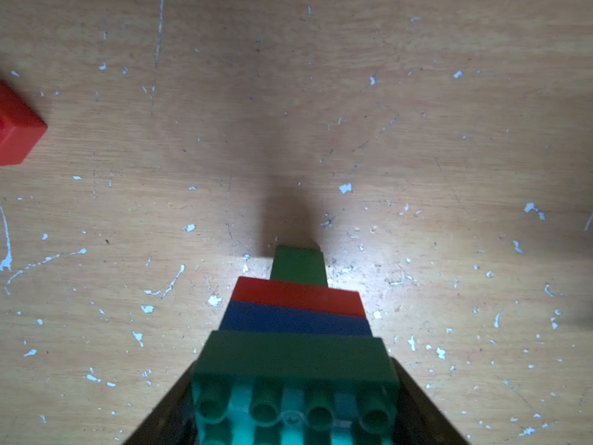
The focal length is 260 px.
(1) Figure out whether point (194,154) or point (1,311) is nearer the camera.
Solution: point (194,154)
(2) Figure out whether point (525,64) or point (457,311) is nearer the camera.
Solution: point (525,64)
(3) Figure out whether point (95,306) or point (64,75) is nearer the camera.
Solution: point (64,75)
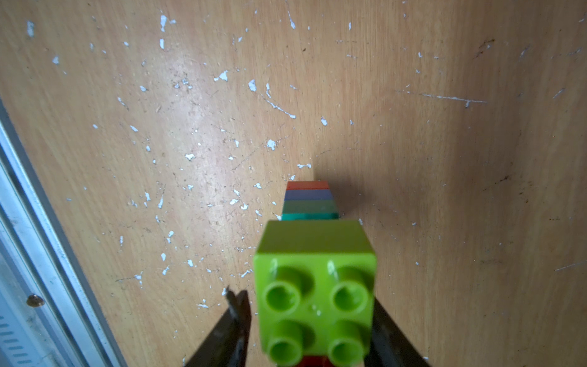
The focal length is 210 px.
(4) Figure out whether point (135,317) or point (80,8) is nearer the camera.
Solution: point (80,8)
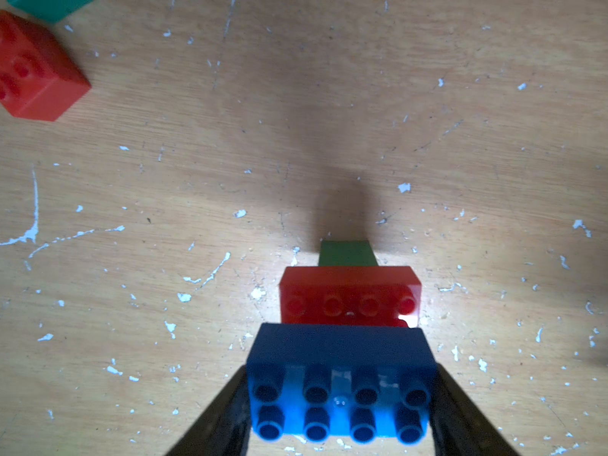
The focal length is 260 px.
(5) Figure out whether the long red brick located at (350,296) or the long blue brick located at (340,379) is nearer the camera.
Solution: the long blue brick
